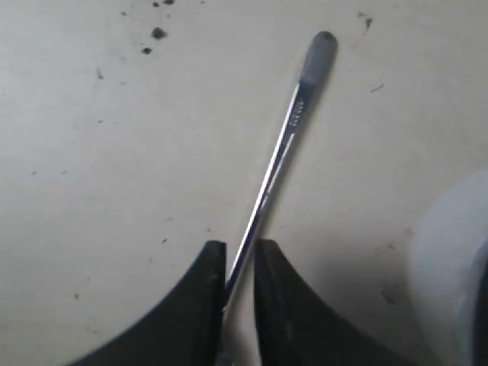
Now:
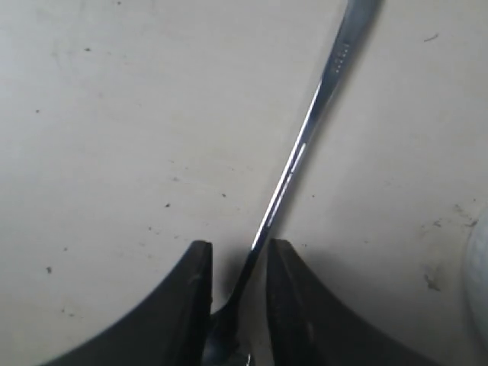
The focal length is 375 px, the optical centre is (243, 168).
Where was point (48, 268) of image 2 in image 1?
[76, 294]
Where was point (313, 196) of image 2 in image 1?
[282, 227]
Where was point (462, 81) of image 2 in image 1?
[406, 123]
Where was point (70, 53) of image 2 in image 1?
[82, 127]
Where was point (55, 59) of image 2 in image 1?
[71, 132]
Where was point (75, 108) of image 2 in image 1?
[89, 169]
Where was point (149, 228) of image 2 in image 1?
[150, 260]
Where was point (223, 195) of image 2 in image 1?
[208, 230]
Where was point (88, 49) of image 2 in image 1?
[95, 123]
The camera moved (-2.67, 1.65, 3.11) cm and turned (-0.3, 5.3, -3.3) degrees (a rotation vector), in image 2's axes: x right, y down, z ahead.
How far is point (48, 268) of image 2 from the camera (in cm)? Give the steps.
Match in image 1: (76, 294)
Lens distortion: small
Without the rotation = (76, 294) rotated by (0.3, -5.3, 3.3) degrees = (25, 287)
Disparity in x = 25 - 48 = -23 px
Pixels from centre = 25 - 243 = -218 px
Depth = (focal length * move right - pixels from centre * move ahead) / disparity = (375 * (-2.67) - (-218) * 3.11) / (-23) = (-1001.25 - (-677.98)) / (-23) = -323.27 / (-23) = 14.1 cm
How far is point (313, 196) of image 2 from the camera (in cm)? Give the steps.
Match in image 1: (282, 227)
Lens distortion: small
Without the rotation = (282, 227) rotated by (0.3, -5.3, 3.3) degrees = (244, 226)
Disparity in x = 244 - 313 = -69 px
Pixels from centre = 244 - 243 = 1 px
Depth = (focal length * move right - pixels from centre * move ahead) / disparity = (375 * (-2.67) - 1 * 3.11) / (-69) = (-1001.25 - 3.11) / (-69) = -1004.36 / (-69) = 14.6 cm
